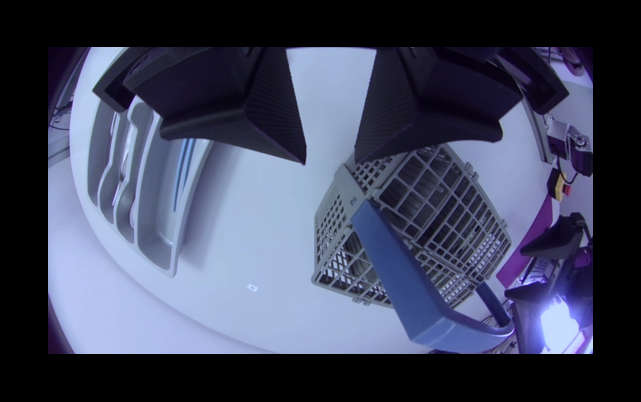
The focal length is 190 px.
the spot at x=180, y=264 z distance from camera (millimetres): 282
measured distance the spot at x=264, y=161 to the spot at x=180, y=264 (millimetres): 271
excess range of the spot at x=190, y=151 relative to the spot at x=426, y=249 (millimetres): 55
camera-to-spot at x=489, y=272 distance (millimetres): 175
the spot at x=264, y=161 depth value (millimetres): 222
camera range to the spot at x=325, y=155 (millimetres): 226
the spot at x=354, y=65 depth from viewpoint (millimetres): 179
